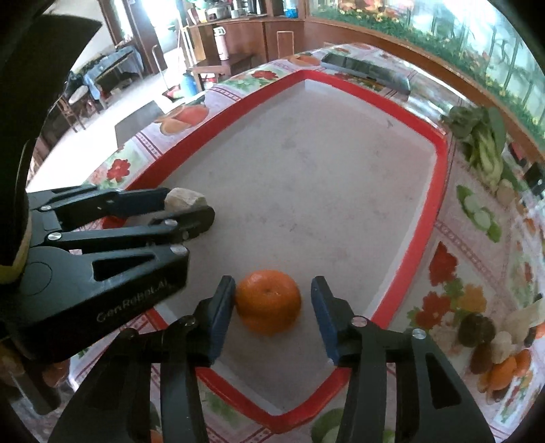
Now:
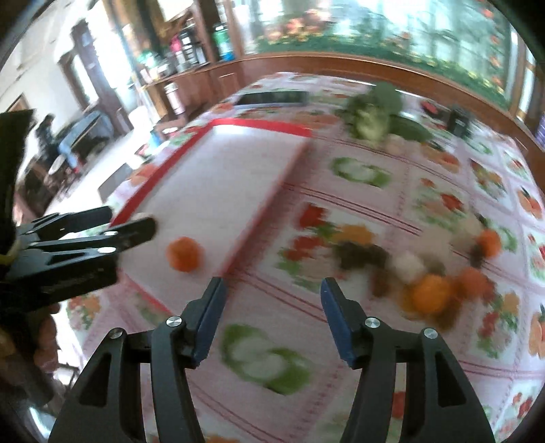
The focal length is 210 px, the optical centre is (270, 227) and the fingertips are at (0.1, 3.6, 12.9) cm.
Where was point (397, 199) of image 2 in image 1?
[503, 261]
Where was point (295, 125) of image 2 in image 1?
[417, 119]
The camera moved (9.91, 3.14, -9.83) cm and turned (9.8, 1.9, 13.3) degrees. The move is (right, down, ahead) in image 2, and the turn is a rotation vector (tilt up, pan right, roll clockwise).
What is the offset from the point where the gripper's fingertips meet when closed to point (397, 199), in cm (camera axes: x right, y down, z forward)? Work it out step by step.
In image 1: (503, 261)
Lens distortion: too large to triangulate
Depth by eye: about 21.7 cm
Right of the camera: about 15.2 cm
Down from the camera: about -3.3 cm
From the fingertips = (right, down, depth) - fingertips = (15.2, -3.3, 21.7) - (0.1, 3.6, 12.9) = (15.1, -6.9, 8.8) cm
Between the fingers? no
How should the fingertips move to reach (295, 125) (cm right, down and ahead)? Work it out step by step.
In image 1: (417, 119)
Lens distortion: too large to triangulate
Depth by eye: about 28.6 cm
Right of the camera: about 3.6 cm
Down from the camera: about -15.2 cm
From the fingertips = (right, down, depth) - fingertips = (3.6, -15.2, 28.6) - (0.1, 3.6, 12.9) = (3.5, -18.8, 15.7) cm
Between the fingers? no
